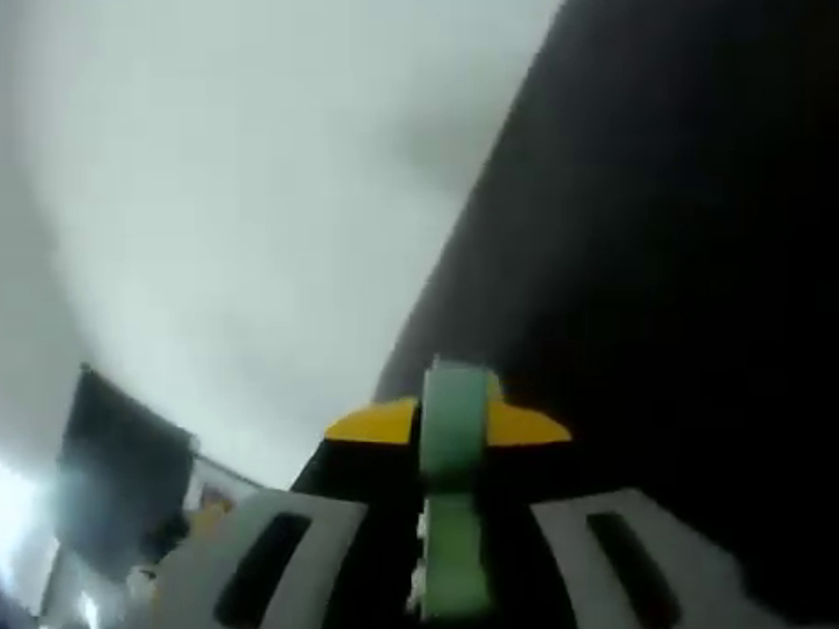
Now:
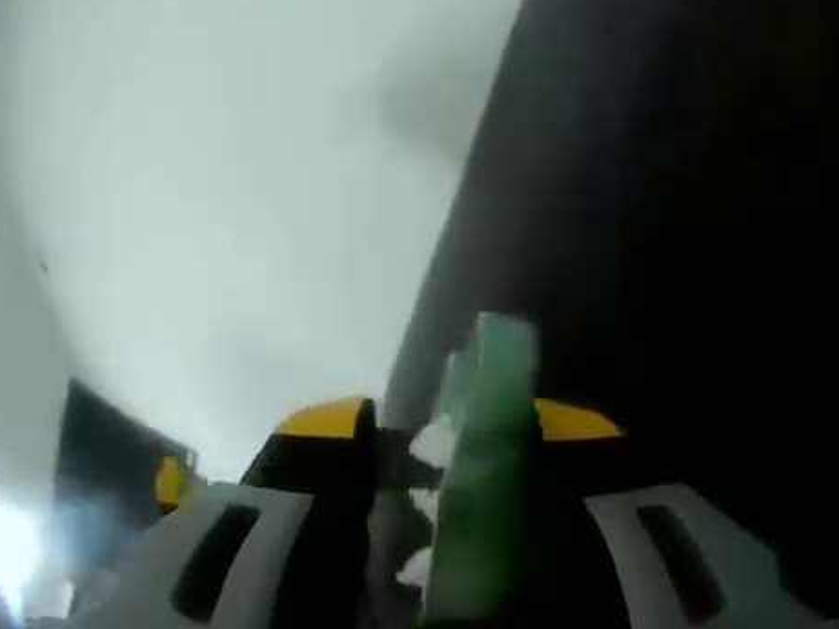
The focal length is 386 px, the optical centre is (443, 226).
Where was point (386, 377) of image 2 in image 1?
[377, 379]
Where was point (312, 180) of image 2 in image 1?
[319, 201]
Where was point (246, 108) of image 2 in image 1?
[260, 126]
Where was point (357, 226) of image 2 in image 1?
[359, 246]
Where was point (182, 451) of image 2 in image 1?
[186, 437]
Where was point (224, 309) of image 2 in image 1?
[226, 303]
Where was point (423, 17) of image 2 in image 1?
[438, 59]
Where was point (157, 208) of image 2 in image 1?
[168, 205]
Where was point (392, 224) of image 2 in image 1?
[391, 248]
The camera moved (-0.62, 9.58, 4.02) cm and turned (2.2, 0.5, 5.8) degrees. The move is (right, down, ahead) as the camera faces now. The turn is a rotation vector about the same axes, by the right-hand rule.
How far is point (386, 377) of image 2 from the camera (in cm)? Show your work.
Same point in image 1: (377, 379)
Lens distortion: too large to triangulate
Depth ≈ 106.9 cm
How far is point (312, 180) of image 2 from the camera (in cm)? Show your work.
Same point in image 1: (319, 201)
Lens distortion: small
Corrected for the turn = (319, 201) rotated by (-2.2, -0.5, -5.8) degrees = (314, 229)
Shift in y = 229 - 180 = 49 px
Pixels from centre = 229 - 226 = 3 px
Depth = (focal length × move down - pixels from centre × move ahead) / shift = (386 × 9.58 - 3 × 4.02) / 49 = (3697.88 - 12.06) / 49 = 3685.82 / 49 = 75.2 cm
